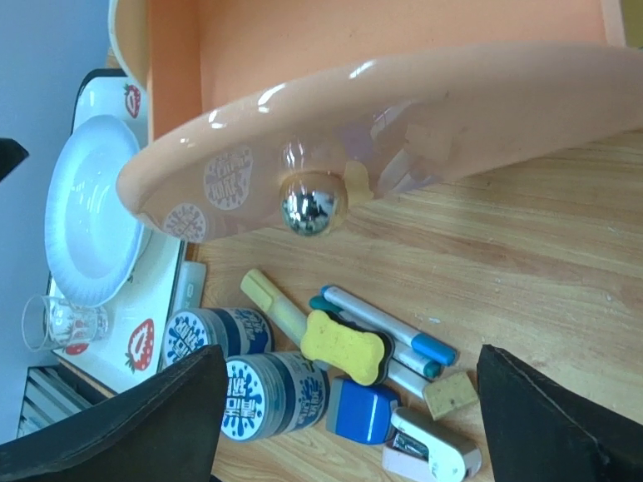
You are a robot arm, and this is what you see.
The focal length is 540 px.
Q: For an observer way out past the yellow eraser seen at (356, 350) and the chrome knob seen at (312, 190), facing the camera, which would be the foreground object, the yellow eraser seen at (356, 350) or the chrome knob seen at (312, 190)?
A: the yellow eraser
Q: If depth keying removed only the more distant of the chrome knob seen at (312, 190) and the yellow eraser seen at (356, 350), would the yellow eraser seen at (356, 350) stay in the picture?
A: no
